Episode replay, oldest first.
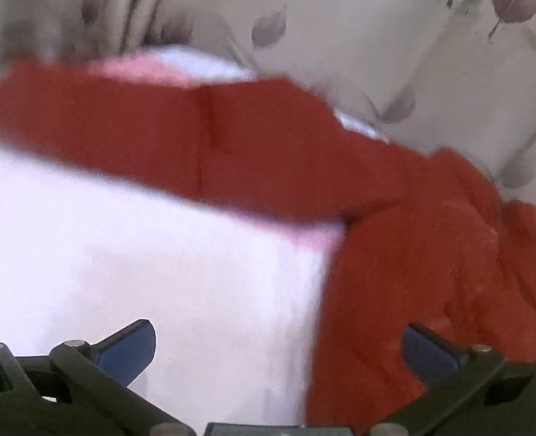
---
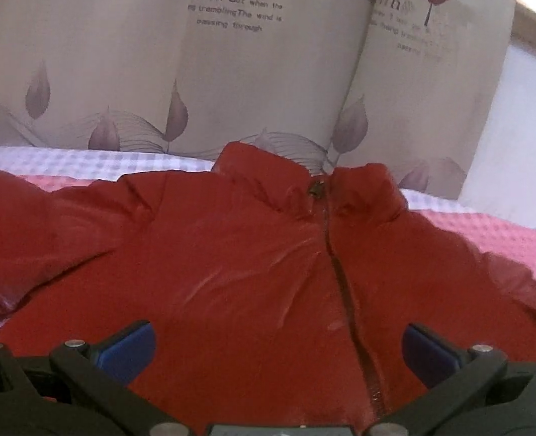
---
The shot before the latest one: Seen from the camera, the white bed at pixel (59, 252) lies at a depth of 19.0cm.
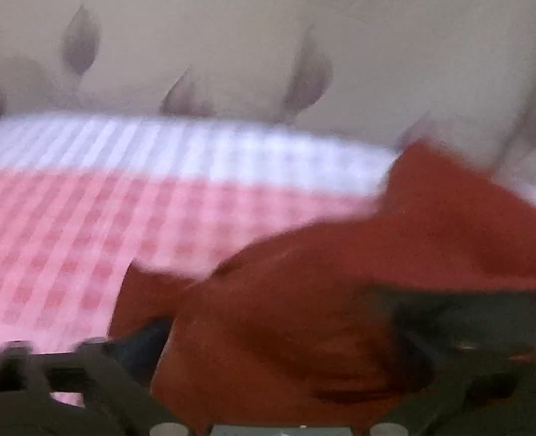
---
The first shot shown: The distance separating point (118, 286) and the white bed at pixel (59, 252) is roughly 4.1cm.
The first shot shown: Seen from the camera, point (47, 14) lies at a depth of 57.4cm.
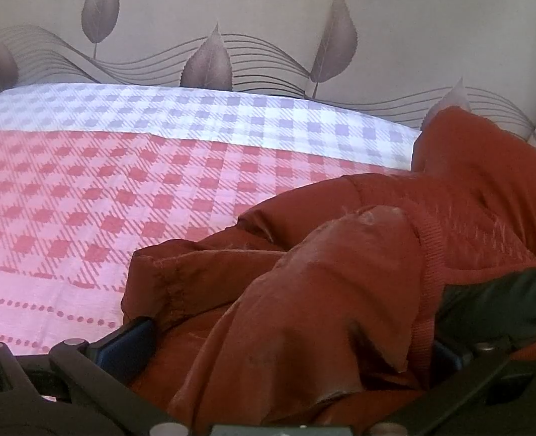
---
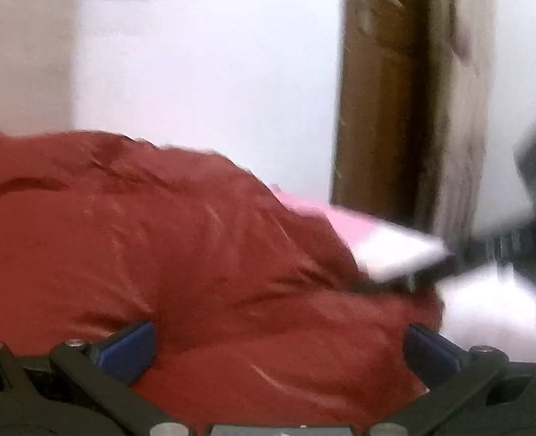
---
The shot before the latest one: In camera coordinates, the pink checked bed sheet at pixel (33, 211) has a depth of 20.3cm.
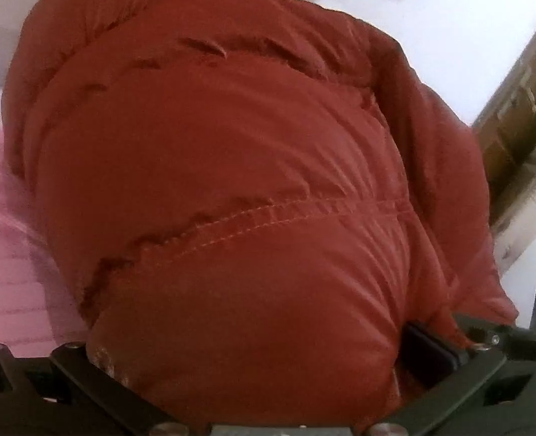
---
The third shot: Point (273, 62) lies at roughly 32.8cm from the camera.
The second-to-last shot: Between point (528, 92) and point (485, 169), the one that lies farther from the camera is point (485, 169).
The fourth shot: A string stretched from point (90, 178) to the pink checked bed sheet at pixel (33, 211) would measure 4.6cm.
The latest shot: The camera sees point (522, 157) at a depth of 106.4cm.
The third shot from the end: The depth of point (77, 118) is 30.5cm.
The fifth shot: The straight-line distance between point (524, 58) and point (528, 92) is 12.6cm.
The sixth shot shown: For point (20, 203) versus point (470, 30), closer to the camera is point (20, 203).
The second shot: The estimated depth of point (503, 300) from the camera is 31.5cm.
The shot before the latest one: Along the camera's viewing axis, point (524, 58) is 101.4cm out.
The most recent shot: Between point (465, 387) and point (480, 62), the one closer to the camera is point (465, 387).
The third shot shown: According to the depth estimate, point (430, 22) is 26.7cm from the camera.
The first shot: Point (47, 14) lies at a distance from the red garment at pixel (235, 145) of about 61.4cm.
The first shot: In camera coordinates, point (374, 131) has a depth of 61.1cm.
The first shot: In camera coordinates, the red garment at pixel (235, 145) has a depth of 29.2cm.
